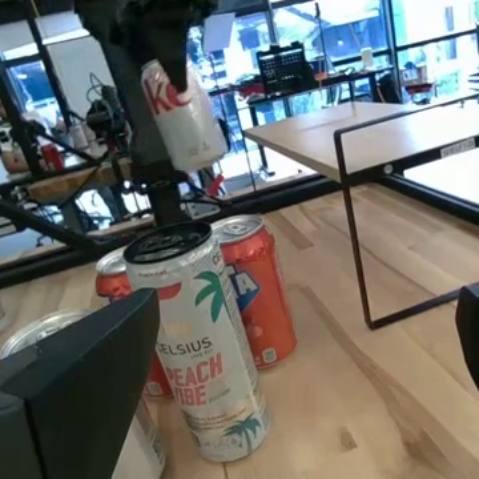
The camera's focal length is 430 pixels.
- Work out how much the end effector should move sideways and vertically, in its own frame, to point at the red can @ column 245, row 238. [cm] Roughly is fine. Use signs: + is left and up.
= +3, -6
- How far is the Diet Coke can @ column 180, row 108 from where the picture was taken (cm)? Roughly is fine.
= 47
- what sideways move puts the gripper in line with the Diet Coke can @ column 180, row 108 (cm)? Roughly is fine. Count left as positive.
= +11
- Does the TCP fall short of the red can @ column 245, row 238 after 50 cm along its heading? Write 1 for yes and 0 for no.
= 0
